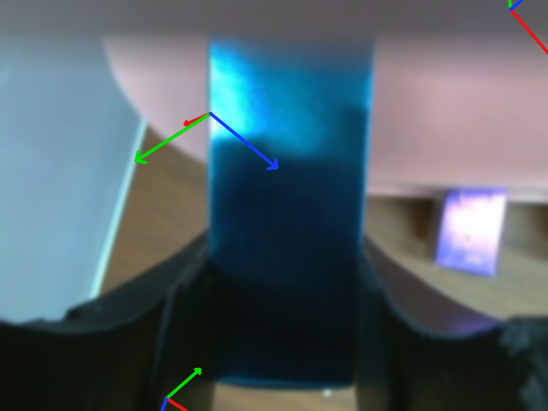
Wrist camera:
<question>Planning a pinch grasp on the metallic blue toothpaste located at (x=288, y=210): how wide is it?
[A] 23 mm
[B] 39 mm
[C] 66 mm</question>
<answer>[B] 39 mm</answer>
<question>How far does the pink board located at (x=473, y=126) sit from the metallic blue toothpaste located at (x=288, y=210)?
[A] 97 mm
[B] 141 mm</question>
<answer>[A] 97 mm</answer>
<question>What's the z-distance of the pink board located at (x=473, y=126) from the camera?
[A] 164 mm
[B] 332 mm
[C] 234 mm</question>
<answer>[A] 164 mm</answer>
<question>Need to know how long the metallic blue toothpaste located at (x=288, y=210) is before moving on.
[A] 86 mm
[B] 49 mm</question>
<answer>[A] 86 mm</answer>
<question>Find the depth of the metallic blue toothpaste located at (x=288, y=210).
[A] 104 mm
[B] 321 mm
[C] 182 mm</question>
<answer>[A] 104 mm</answer>
